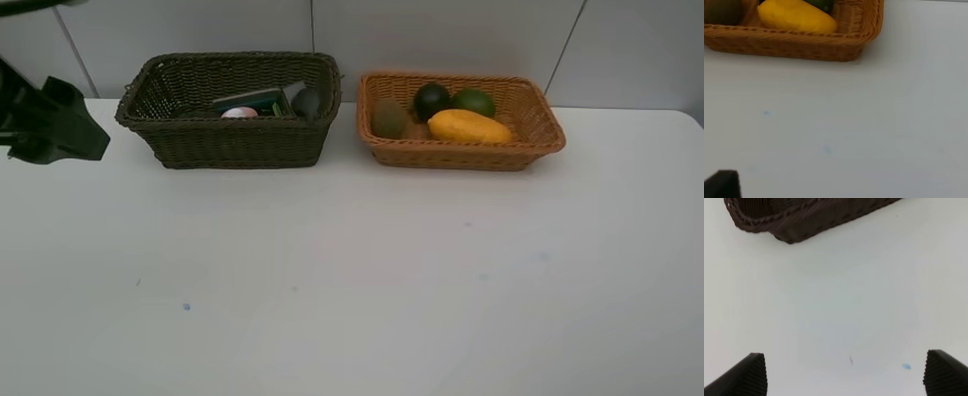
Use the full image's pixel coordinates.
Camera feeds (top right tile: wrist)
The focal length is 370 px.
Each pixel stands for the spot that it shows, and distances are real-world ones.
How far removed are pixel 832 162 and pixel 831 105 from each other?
0.09m

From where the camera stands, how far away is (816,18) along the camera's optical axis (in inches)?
21.16

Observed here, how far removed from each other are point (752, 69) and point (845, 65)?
0.14m

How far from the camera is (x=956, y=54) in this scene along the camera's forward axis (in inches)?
22.62

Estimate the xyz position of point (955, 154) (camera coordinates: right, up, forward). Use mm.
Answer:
(146, -68, 450)

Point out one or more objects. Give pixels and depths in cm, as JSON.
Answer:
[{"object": "orange basket", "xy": [783, 44], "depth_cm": 53.5}, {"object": "mango", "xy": [795, 15], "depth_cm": 53.7}]

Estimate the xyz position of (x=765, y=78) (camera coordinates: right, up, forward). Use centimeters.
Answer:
(-10.1, 2.9, 54.0)

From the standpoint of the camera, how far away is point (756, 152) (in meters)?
0.46

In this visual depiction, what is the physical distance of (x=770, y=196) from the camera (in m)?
0.42

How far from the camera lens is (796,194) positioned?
0.42 metres

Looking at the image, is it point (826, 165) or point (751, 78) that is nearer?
point (826, 165)

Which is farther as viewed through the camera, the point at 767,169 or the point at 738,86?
the point at 738,86

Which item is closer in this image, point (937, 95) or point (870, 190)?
point (870, 190)

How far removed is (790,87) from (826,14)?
0.410 ft

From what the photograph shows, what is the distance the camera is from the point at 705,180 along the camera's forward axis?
4.53 inches

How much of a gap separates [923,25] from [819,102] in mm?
243

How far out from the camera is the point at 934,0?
681mm

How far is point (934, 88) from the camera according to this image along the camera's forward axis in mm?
526
